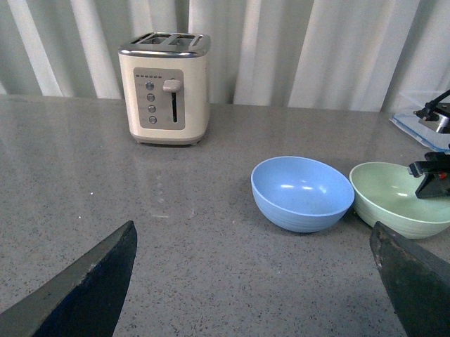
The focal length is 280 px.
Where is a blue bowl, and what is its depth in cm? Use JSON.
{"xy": [302, 194], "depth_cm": 41.1}
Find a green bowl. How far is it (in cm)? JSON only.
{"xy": [384, 187], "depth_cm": 42.3}
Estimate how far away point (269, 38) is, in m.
0.677
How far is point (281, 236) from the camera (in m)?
0.357
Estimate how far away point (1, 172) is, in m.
0.462
